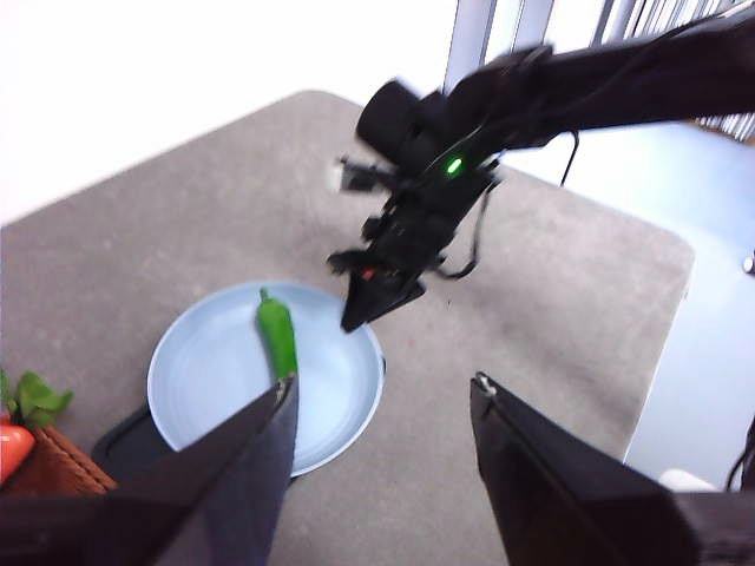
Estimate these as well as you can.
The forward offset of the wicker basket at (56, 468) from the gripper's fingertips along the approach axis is 237 mm.
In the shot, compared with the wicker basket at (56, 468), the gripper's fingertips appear higher.
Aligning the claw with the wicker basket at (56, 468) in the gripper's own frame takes 265 mm left and 219 mm down.
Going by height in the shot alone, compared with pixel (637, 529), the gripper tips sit higher.
